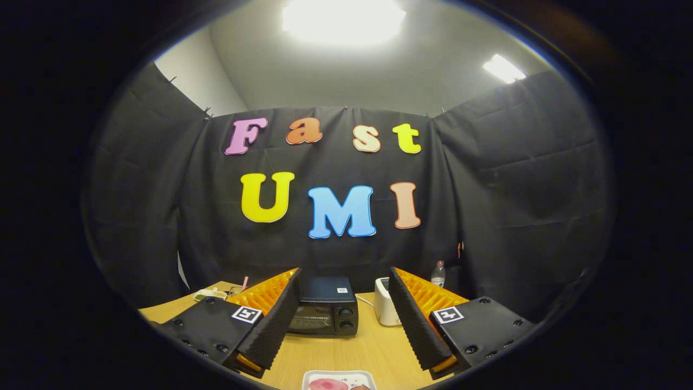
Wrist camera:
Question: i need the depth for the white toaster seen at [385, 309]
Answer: 0.440m

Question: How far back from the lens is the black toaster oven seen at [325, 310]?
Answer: 0.383m

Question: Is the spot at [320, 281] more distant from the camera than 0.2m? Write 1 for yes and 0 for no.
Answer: 1

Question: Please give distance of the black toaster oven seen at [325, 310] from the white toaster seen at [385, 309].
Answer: 0.199m

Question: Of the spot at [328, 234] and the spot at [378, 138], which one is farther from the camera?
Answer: The spot at [378, 138]

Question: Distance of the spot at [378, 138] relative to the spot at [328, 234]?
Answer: 0.723m

